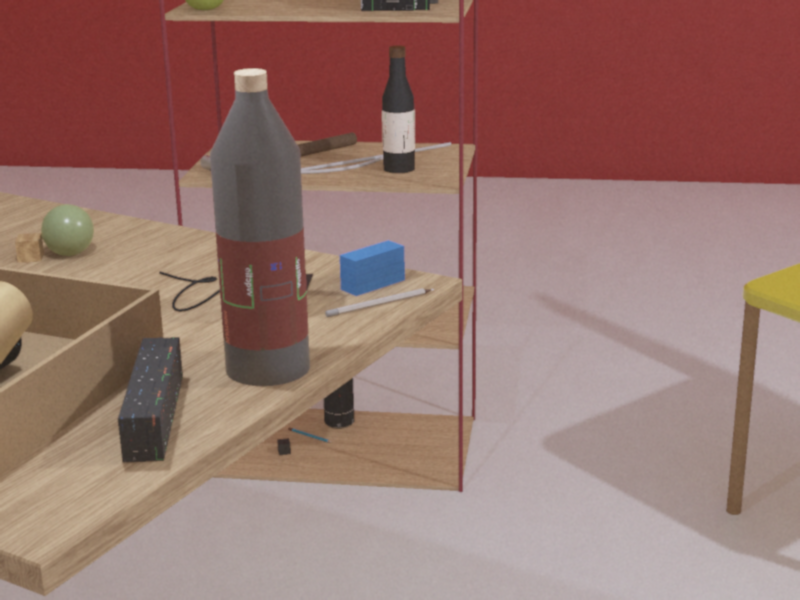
Estimate depth: the pencil at (376, 302). Give it in metres. Answer: Roughly 1.50 m from the viewpoint.
In this image, which is closer: the ball at (67, 230) or the box at (151, 400)? Answer: The box, it seems.
The spot at (432, 267) and the spot at (175, 529): which of them is farther from the lens? Answer: The spot at (432, 267).
Estimate depth: the spot at (423, 433). Give it in metres. Answer: Roughly 2.76 m from the viewpoint.
Depth of the spot at (335, 215) from the viewer, in metres? Answer: Close to 4.18 m.
Depth-wise, which is further back, the spot at (531, 86) or the spot at (307, 182)? Answer: The spot at (531, 86), it's more distant.
So how far is the ball at (67, 230) from the box at (151, 400), in metres? Answer: Roughly 0.53 m in a straight line.
